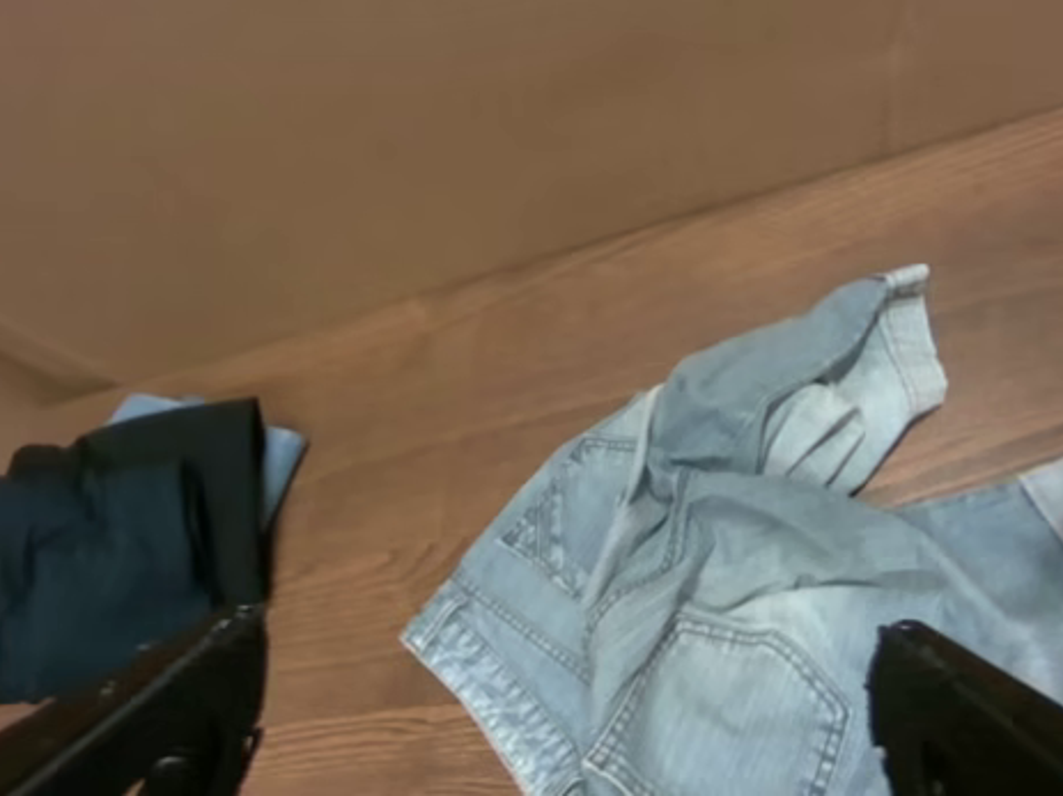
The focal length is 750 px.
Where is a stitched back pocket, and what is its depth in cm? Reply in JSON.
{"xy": [726, 726], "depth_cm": 42.9}
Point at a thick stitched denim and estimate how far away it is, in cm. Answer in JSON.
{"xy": [646, 631], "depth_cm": 43.1}
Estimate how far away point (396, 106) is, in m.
0.54
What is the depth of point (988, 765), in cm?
7.1
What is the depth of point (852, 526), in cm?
45.6
